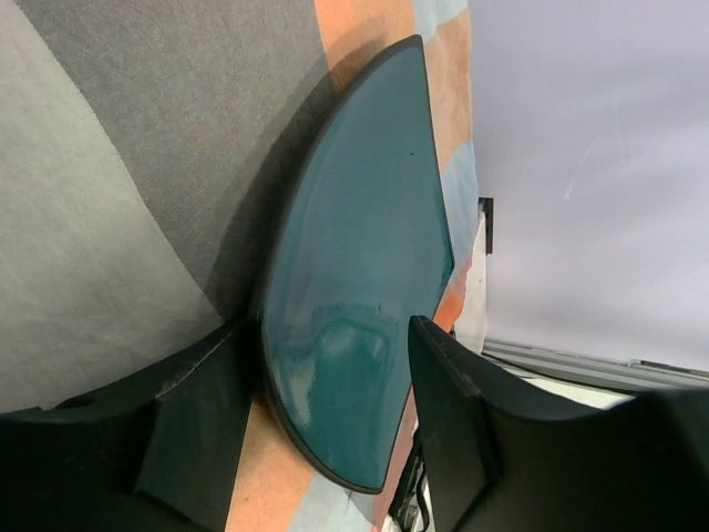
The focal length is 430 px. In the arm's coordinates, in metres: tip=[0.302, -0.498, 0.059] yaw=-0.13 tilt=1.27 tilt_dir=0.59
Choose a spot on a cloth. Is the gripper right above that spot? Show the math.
Cloth: at (133, 166)
Going straight down, the gripper lands at: (303, 318)
Gap right in the picture: about -0.058 m
Gap up in the picture: about 0.050 m
Picture right, in the arm's axes = (cos(yaw), sin(yaw)) = (cos(-0.13), sin(-0.13)) = (0.992, -0.130)
Picture up, in the arm's axes = (-sin(yaw), cos(yaw)) = (0.130, 0.992)
Move = gap right * picture right + gap up * picture up = -0.058 * (0.992, -0.130) + 0.050 * (0.130, 0.992) = (-0.051, 0.057) m
Goal = tip + move = (0.302, -0.498) + (-0.051, 0.057) = (0.251, -0.441) m
Distance to move = sqrt((-0.051)^2 + 0.057^2) = 0.076 m
Lined up (within 0.02 m)? 0.076 >= 0.02, so no
